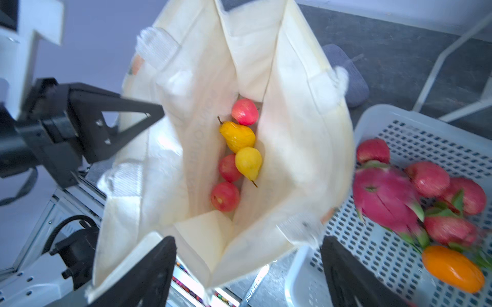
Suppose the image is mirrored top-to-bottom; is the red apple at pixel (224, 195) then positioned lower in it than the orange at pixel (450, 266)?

Yes

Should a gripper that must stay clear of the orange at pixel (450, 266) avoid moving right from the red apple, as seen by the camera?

Yes

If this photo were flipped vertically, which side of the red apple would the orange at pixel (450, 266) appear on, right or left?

Right

